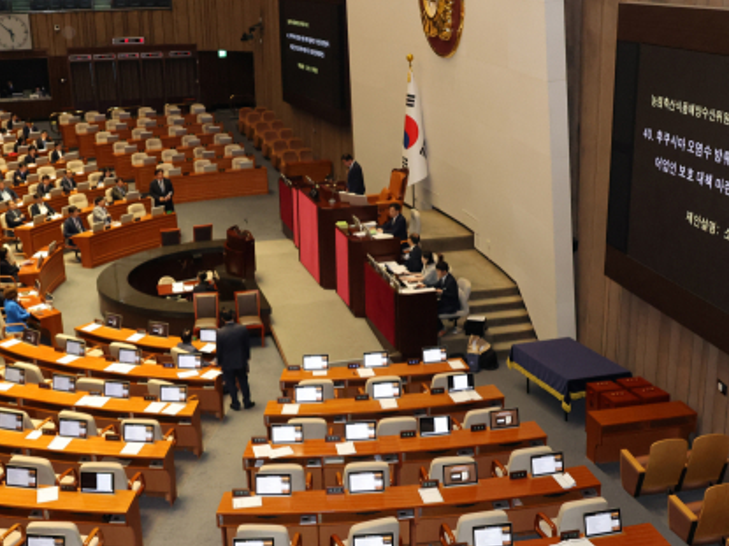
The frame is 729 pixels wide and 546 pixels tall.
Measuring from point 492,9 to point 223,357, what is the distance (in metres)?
6.45

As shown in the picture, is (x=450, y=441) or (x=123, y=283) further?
(x=123, y=283)

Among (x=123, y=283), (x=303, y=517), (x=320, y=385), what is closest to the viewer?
(x=303, y=517)

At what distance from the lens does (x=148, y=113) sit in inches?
1149

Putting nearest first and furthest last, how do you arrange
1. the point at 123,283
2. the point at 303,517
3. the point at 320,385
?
1. the point at 303,517
2. the point at 320,385
3. the point at 123,283

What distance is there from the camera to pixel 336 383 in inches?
473

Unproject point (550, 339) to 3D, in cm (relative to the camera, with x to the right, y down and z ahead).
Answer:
(259, 93, 1298)

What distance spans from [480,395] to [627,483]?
6.83 ft

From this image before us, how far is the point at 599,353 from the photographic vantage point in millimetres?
12538

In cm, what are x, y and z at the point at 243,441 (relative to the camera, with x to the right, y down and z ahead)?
(-149, 208, 1158)

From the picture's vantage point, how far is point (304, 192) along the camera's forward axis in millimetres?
17345

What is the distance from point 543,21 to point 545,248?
306 centimetres

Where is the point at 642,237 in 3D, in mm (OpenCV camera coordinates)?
(3176, -402, 10682)

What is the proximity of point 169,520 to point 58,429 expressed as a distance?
1652mm

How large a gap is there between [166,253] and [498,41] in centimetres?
750

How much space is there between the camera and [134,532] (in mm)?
8920

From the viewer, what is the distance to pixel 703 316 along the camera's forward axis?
31.6 feet

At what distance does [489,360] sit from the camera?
13.4 metres

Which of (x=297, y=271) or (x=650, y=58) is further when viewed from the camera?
(x=297, y=271)

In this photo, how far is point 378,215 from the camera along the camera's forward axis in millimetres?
16740

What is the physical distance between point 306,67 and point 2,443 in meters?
15.9

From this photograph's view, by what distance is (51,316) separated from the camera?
569 inches

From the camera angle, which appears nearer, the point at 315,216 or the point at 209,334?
the point at 209,334
